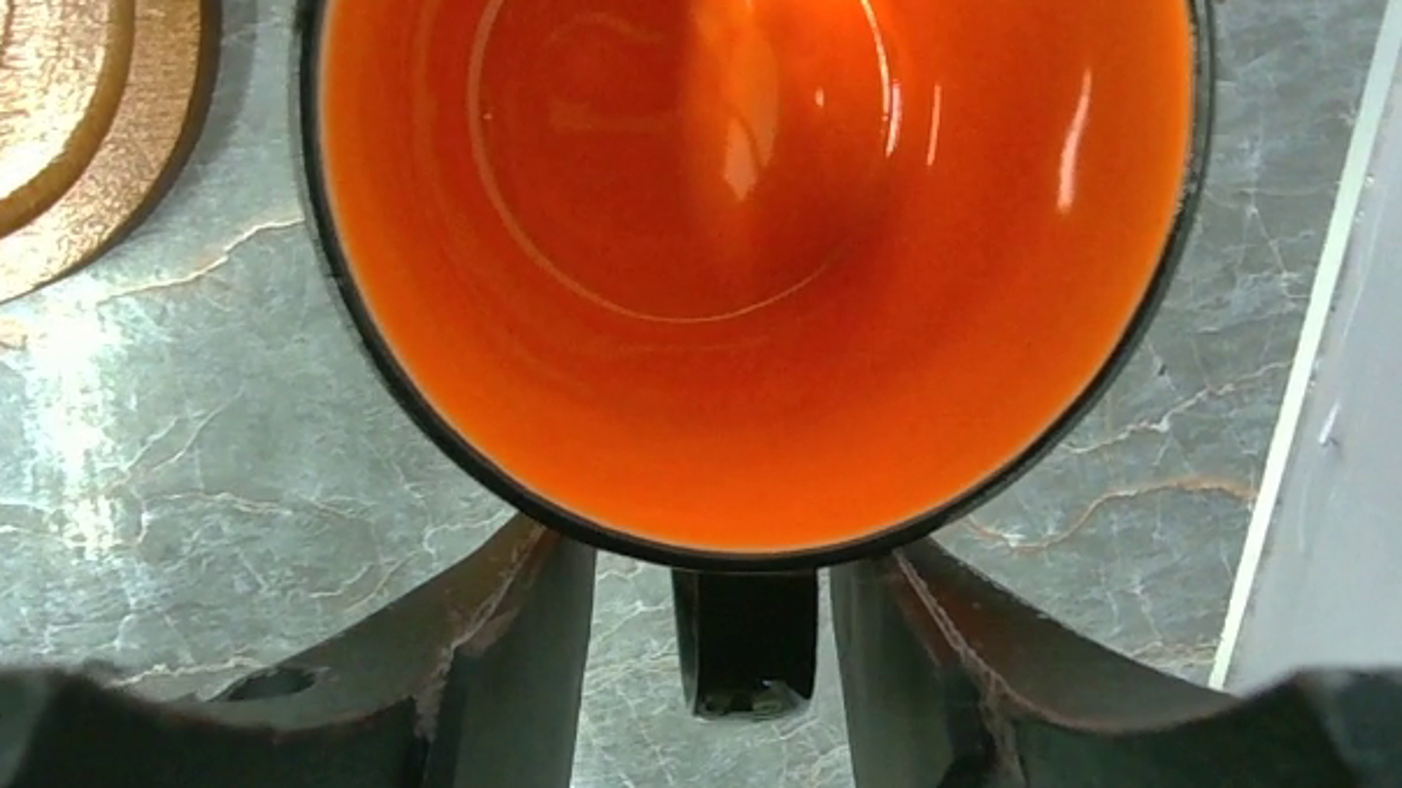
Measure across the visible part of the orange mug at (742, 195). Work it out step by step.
Actual size ~ 8.2 cm
Endpoints: (312, 195), (1193, 195)
Size in the image = 1193 - 312 = 881 px
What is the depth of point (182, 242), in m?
0.175
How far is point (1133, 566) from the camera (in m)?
0.225
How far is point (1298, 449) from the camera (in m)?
0.254
